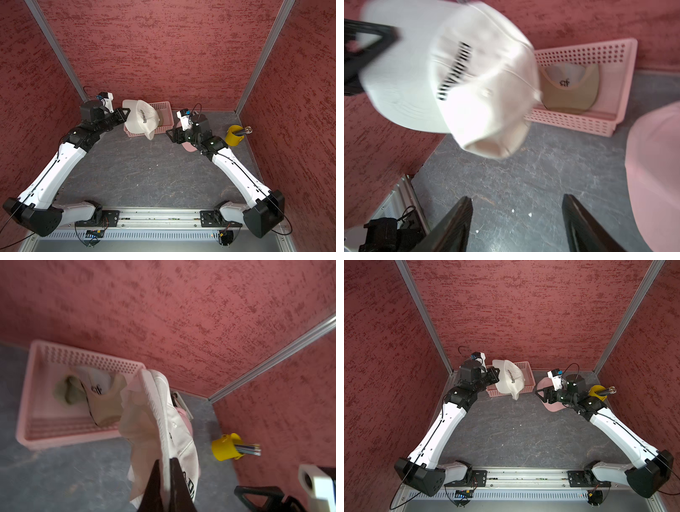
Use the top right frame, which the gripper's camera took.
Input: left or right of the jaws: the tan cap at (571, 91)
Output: right
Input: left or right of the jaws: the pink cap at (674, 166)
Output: right
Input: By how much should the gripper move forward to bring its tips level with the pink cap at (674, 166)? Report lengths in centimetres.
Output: 11 cm
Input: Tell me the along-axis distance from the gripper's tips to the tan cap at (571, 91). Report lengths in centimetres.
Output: 37 cm
